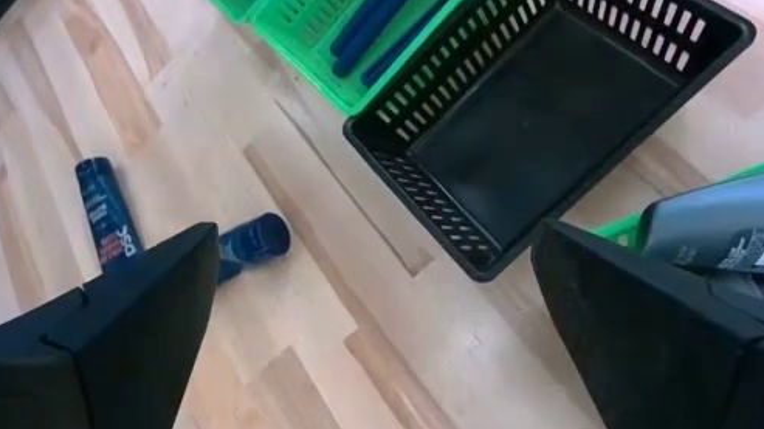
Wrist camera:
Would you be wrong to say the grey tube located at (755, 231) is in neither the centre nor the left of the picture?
no

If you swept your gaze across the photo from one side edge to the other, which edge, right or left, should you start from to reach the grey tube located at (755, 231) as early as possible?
right

